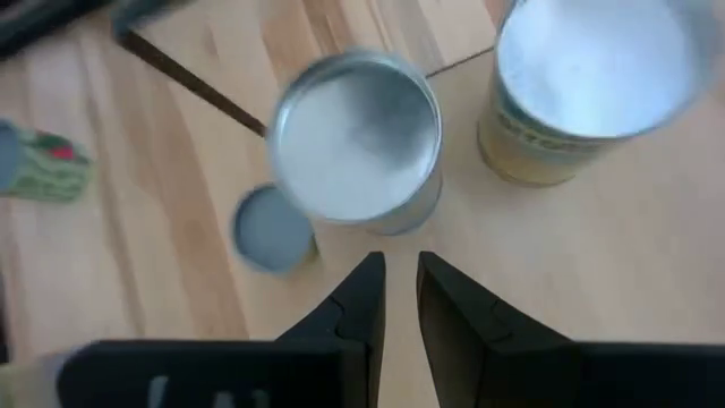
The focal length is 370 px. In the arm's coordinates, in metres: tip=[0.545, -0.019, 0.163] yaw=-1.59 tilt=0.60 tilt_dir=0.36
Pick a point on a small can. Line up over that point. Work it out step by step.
Small can: at (47, 164)
Where the gripper would land: (437, 274)
Offset right in the picture ≈ -0.318 m
Offset up in the picture ≈ 0.089 m
Picture right, in the arm's axes = (cos(yaw), sin(yaw)) = (cos(-1.59), sin(-1.59)) = (-0.019, -1.000)
Picture up, in the arm's axes = (-sin(yaw), cos(yaw)) = (1.000, -0.019)
Move = offset right × picture right + offset up × picture up = -0.318 × (-0.019, -1.000) + 0.089 × (1.000, -0.019) = (0.095, 0.316) m
Target = tip + move = (0.545, -0.019) + (0.095, 0.316) = (0.640, 0.297) m
Length of the move = √(0.095² + 0.316²) = 0.330 m
Already lined up (within 0.02 m)? 0.330 ≥ 0.02, so no
